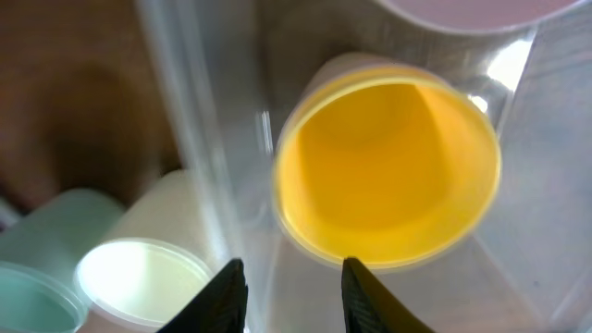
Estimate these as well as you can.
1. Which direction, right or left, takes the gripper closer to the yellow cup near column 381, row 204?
right
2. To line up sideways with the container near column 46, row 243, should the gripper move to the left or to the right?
left
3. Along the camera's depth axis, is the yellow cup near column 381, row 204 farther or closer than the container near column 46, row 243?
closer
